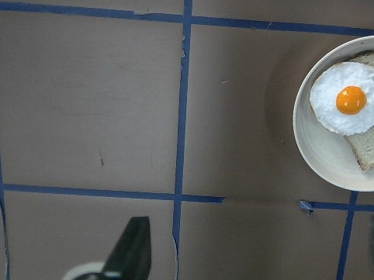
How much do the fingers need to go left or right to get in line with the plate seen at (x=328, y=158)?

Right 0.118m.

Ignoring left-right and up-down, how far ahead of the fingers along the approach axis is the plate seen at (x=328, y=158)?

0.308m.

